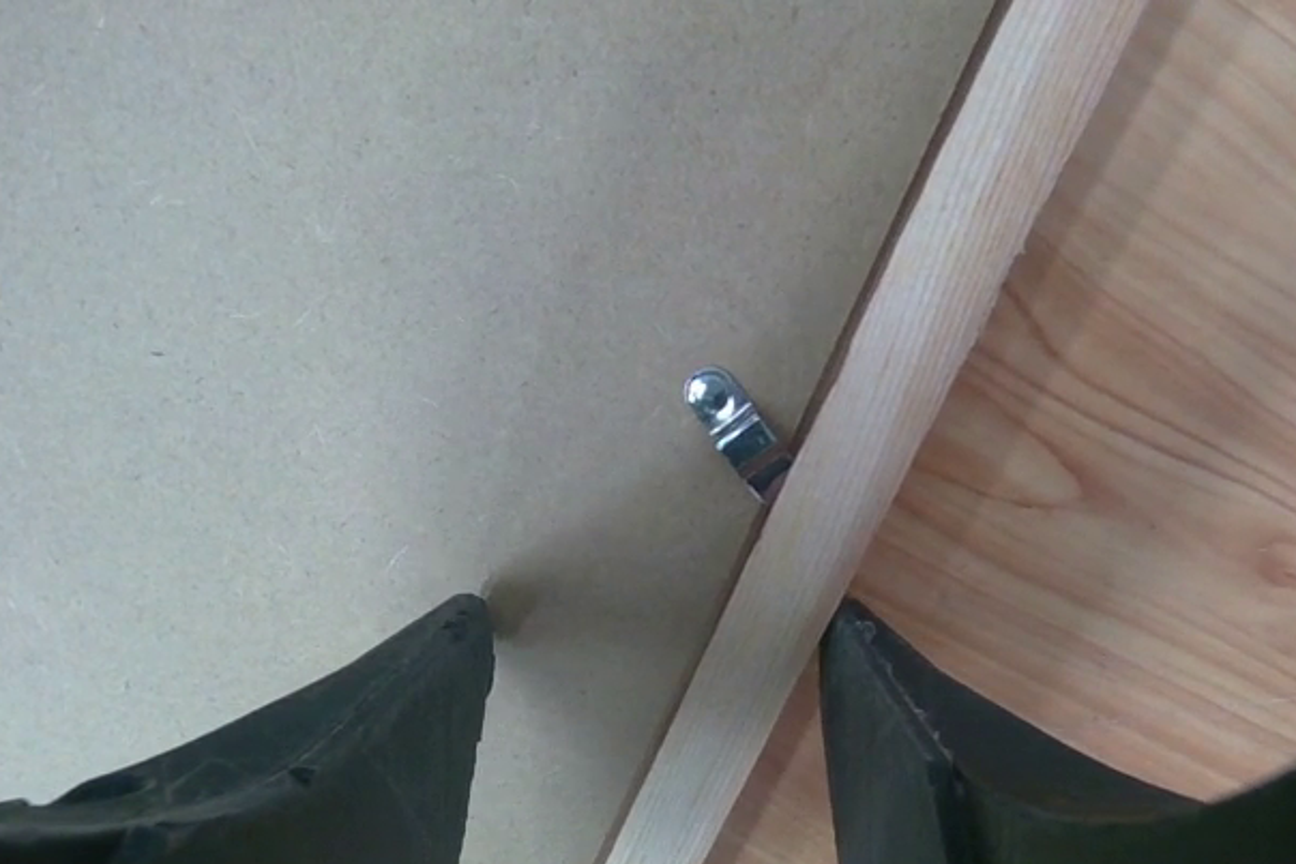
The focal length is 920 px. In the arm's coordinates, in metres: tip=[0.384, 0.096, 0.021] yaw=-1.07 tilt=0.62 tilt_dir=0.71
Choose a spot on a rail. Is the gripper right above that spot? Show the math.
Rail: pixel (769, 612)
Spot straight below the gripper: (650, 606)
Error right in the picture ≈ 0.022 m
Error up in the picture ≈ 0.009 m
Picture right, in the arm's axes = (cos(yaw), sin(yaw)) = (cos(-1.07), sin(-1.07)) = (0.480, -0.877)
Picture up, in the arm's axes = (-sin(yaw), cos(yaw)) = (0.877, 0.480)
Move = error right * picture right + error up * picture up = 0.022 * (0.480, -0.877) + 0.009 * (0.877, 0.480) = (0.018, -0.015) m
Goal = tip + move = (0.384, 0.096) + (0.018, -0.015) = (0.402, 0.081) m
Distance to move = sqrt(0.018^2 + (-0.015)^2) = 0.023 m
Lined up (within 0.02 m)? 0.023 >= 0.02, so no
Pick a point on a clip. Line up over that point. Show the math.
Clip: pixel (732, 421)
Spot straight below the gripper: (650, 606)
Error right in the picture ≈ 0.015 m
Error up in the picture ≈ 0.033 m
Picture right, in the arm's axes = (cos(yaw), sin(yaw)) = (cos(-1.07), sin(-1.07)) = (0.480, -0.877)
Picture up, in the arm's axes = (-sin(yaw), cos(yaw)) = (0.877, 0.480)
Move = error right * picture right + error up * picture up = 0.015 * (0.480, -0.877) + 0.033 * (0.877, 0.480) = (0.036, 0.003) m
Goal = tip + move = (0.384, 0.096) + (0.036, 0.003) = (0.420, 0.099) m
Distance to move = sqrt(0.036^2 + 0.003^2) = 0.036 m
Lined up already (within 0.02 m)? 0.036 >= 0.02, so no
